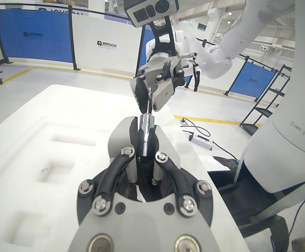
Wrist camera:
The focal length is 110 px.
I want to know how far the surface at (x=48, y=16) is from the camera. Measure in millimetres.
~1937 mm
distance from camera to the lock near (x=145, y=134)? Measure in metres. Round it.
~0.12 m
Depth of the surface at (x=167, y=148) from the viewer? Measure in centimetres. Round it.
~10 cm
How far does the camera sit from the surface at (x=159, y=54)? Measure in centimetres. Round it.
~21 cm
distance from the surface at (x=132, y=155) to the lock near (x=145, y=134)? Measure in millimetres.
~36 mm
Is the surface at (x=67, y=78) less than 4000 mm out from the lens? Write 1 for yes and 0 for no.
1
